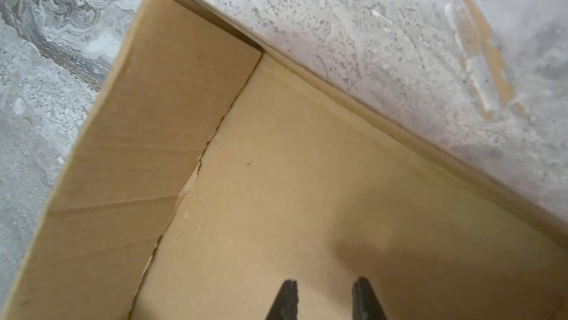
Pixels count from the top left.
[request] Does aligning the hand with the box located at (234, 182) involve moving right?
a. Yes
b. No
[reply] b. No
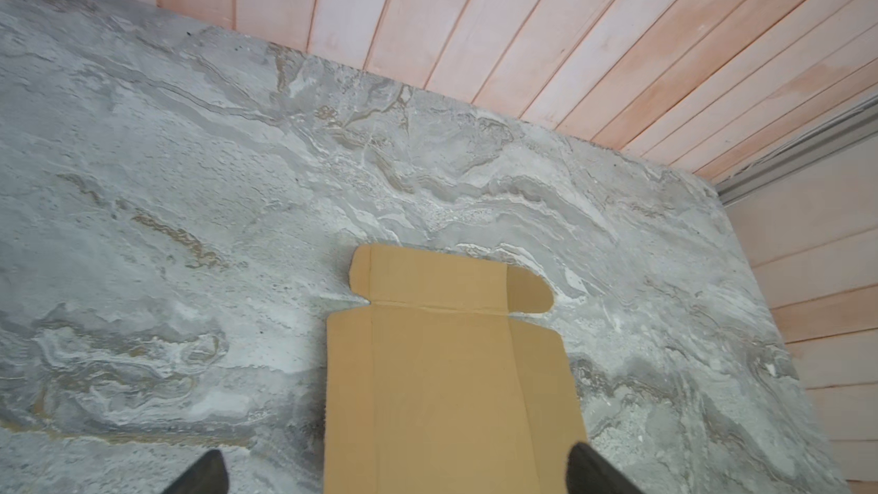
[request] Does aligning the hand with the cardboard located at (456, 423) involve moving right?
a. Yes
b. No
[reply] a. Yes
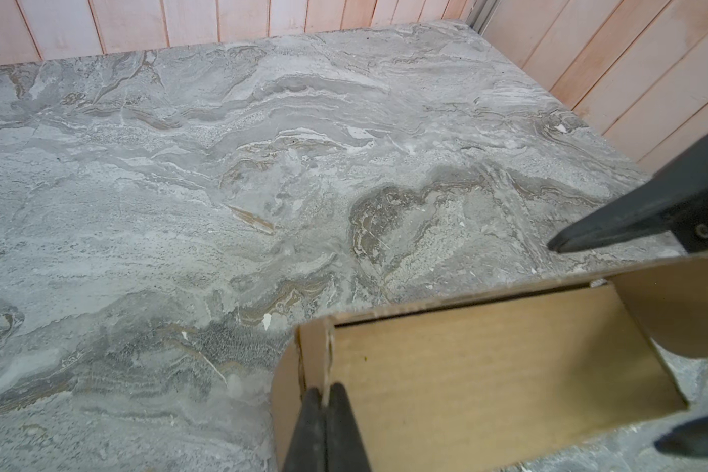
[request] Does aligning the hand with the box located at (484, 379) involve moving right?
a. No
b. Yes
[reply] b. Yes
